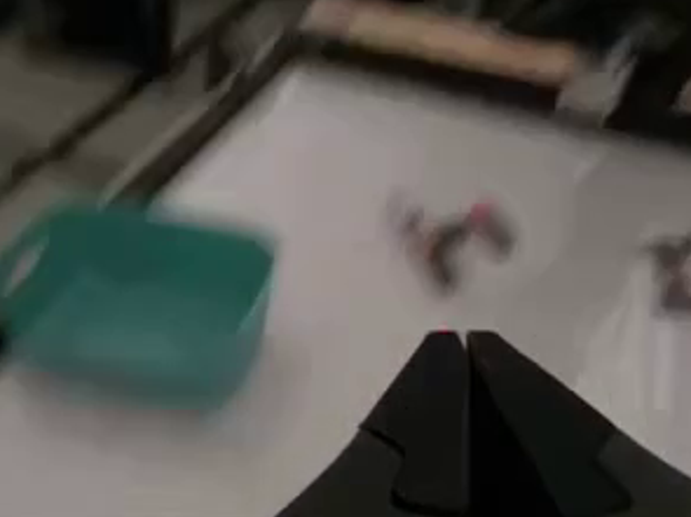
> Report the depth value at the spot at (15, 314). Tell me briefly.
0.442 metres, roughly.
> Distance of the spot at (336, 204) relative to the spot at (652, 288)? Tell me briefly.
Roughly 0.247 metres.
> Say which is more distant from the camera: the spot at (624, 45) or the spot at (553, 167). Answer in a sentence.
The spot at (553, 167) is the more distant one.
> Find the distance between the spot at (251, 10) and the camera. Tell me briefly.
2.894 metres, roughly.
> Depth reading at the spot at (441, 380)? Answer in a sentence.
I'd say 0.088 metres.
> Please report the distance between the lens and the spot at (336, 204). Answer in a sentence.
The camera is 0.600 metres from the spot at (336, 204).
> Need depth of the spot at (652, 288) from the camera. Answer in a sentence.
That's 0.542 metres.
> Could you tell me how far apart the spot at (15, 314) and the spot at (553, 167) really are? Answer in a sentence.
I'd say 0.446 metres.
